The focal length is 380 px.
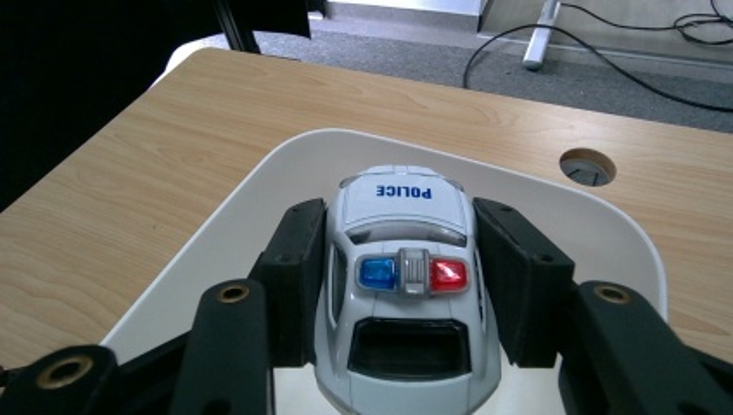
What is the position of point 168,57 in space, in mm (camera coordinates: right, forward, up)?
(-713, 1350, 539)

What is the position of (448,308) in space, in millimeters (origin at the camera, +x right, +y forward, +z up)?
(17, 76, -21)

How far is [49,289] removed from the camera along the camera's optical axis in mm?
334

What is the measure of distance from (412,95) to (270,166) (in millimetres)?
297

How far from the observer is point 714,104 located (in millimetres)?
1282

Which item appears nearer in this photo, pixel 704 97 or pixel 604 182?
pixel 604 182

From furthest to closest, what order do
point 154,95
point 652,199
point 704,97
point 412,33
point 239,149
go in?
1. point 412,33
2. point 704,97
3. point 154,95
4. point 239,149
5. point 652,199

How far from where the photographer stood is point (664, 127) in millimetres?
379

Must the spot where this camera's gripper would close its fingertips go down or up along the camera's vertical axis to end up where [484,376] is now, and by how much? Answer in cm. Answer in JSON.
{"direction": "down", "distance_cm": 2.7}

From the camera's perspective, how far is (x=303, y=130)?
43.0 cm

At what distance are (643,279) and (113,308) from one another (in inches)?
14.56

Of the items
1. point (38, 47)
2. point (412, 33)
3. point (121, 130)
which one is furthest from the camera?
point (412, 33)

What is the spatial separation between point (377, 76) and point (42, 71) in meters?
1.009

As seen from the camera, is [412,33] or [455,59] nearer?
[455,59]

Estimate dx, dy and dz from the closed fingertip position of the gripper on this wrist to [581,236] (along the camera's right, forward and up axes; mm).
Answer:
(91, 61, -7)

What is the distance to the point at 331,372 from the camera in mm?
75

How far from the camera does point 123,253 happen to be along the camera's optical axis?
35.0 centimetres

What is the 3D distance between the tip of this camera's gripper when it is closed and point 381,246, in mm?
31

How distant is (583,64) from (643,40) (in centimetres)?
29.5

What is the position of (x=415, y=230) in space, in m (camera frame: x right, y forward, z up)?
(0.012, 0.087, -0.006)

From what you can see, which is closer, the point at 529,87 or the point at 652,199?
the point at 652,199

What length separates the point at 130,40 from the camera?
3.958 ft

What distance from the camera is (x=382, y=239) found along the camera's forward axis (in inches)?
3.41

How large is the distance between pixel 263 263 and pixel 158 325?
120 mm

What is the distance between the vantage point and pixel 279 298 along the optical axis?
0.072 meters

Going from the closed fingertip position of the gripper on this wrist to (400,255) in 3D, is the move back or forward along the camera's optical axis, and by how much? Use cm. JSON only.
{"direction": "back", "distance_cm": 3.5}

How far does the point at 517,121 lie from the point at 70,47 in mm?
1219
